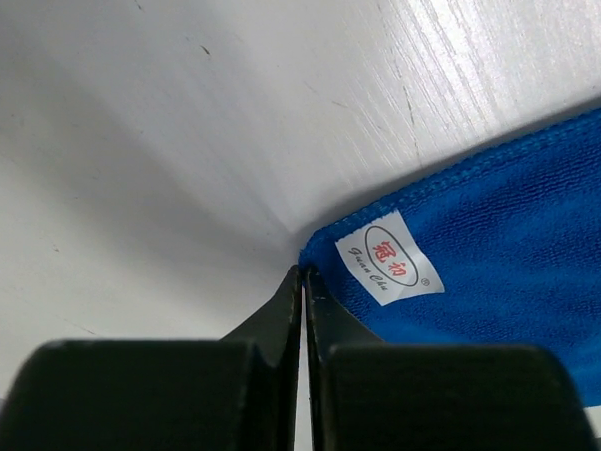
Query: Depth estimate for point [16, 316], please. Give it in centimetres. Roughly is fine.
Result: 19
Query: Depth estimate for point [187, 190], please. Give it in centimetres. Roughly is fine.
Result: 14
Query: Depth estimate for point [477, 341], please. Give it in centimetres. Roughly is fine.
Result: 17
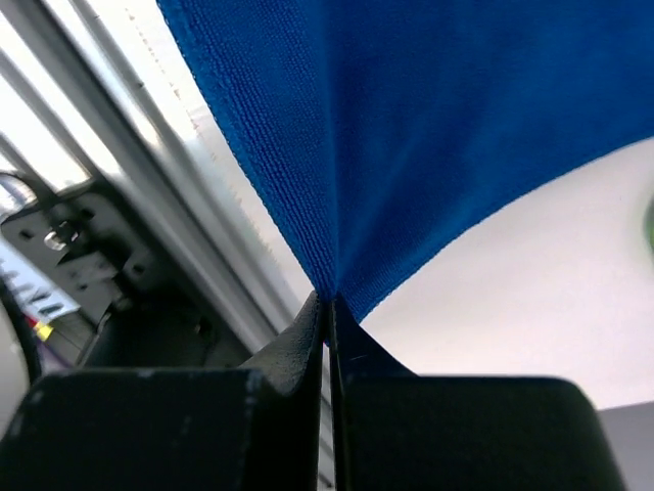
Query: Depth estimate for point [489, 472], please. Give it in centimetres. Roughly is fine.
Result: 3
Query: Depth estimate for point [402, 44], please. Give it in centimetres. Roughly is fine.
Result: 15
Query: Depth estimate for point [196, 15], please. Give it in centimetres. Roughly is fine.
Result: 12
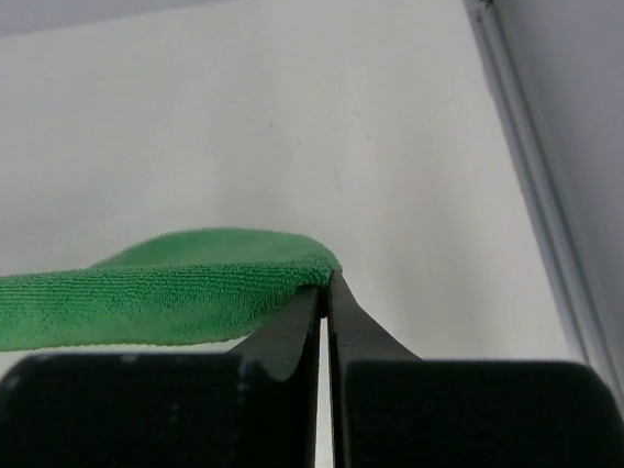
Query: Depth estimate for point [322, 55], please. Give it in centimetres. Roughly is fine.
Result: 56
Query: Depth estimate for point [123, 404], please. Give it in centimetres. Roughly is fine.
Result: 3
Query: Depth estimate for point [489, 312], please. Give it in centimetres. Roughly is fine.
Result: 44
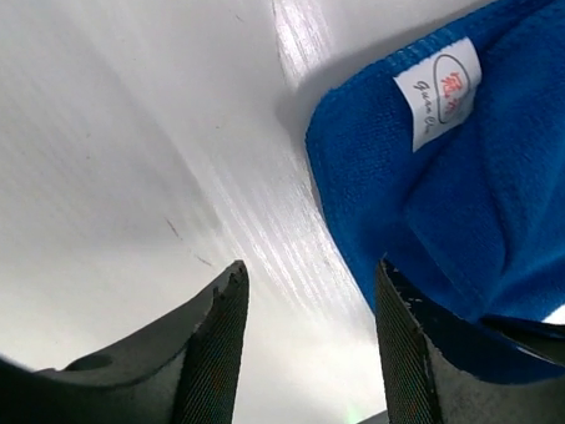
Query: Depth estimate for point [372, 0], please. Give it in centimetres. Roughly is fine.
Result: 13
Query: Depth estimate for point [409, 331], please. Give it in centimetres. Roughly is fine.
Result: 10
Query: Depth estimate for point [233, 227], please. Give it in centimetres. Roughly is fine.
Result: 17
